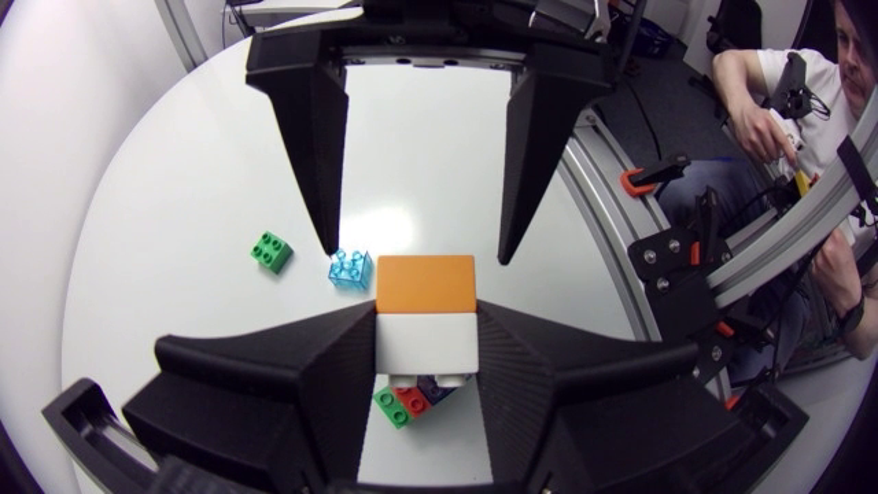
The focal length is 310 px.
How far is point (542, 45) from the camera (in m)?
0.097
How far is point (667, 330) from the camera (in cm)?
19.1
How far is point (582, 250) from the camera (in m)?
0.287
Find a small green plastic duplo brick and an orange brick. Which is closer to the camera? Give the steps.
Small green plastic duplo brick: pixel (272, 253), depth ≈ 28.1 cm
Orange brick: pixel (425, 281), depth ≈ 9.6 cm
Comparison: 9.6 < 28.1
Closer: orange brick
